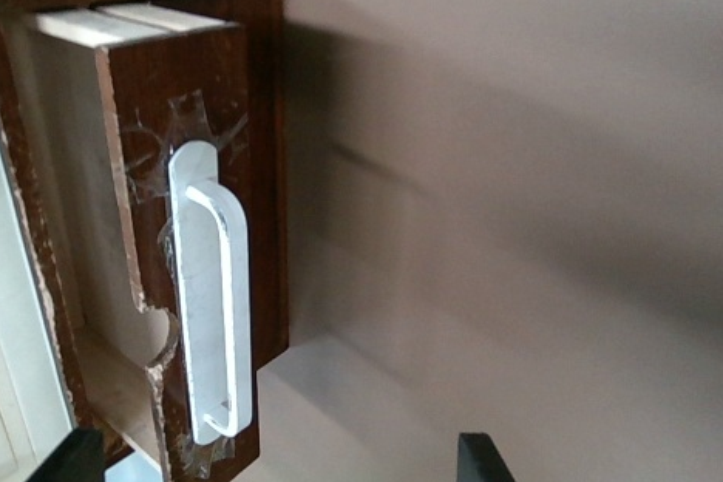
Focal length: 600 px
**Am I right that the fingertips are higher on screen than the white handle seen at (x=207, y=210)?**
No.

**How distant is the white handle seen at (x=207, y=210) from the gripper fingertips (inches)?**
6.9 inches.

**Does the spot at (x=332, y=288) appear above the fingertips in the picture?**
Yes.

